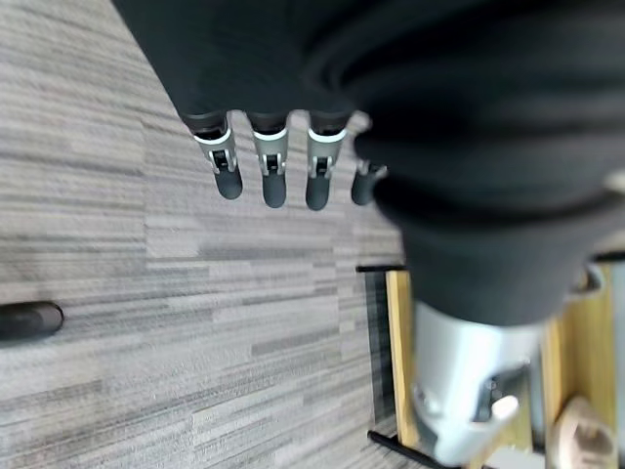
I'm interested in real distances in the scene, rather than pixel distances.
| measured distance point [404, 342] to point [81, 290] | 83.3 cm |
| depth at point [147, 286] | 58.5 cm |
| less depth (point [81, 290] vs point [404, 342]) | point [81, 290] |
| point [29, 169] depth value | 47.5 cm |
